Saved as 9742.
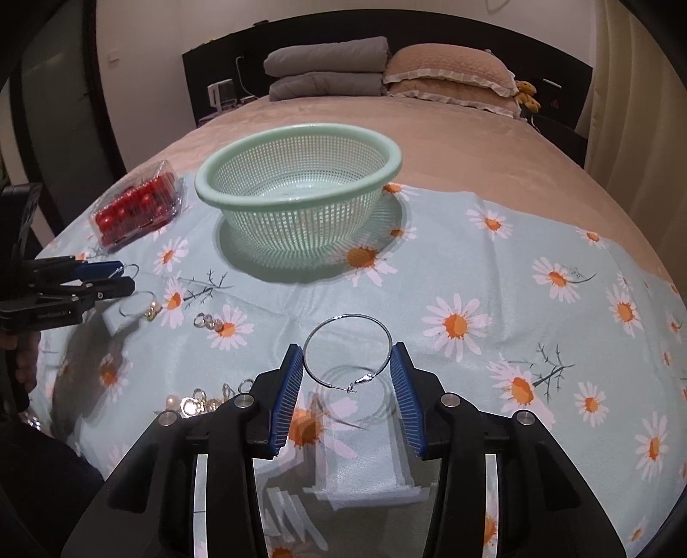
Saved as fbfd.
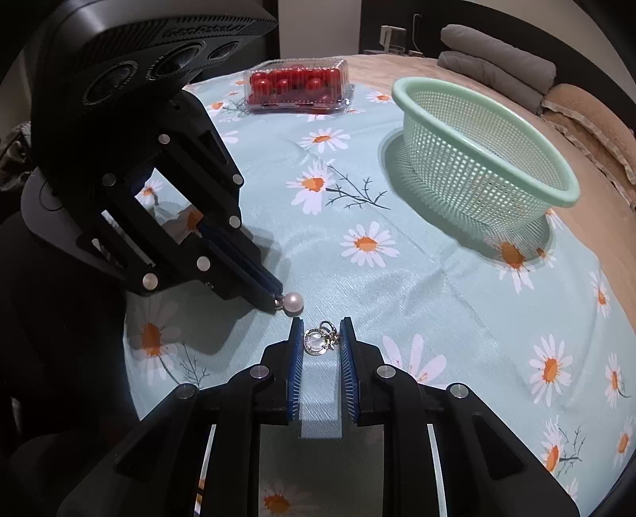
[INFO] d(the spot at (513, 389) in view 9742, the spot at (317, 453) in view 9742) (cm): 13.6
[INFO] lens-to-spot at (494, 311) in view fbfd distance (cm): 13.5
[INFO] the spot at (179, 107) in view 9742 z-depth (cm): 151.1
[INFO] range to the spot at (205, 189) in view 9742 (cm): 19.6
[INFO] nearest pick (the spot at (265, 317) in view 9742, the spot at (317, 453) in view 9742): spot at (317, 453) in view 9742
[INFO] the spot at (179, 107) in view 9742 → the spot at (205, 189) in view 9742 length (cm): 229.2
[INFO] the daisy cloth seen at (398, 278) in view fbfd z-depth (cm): 15.1
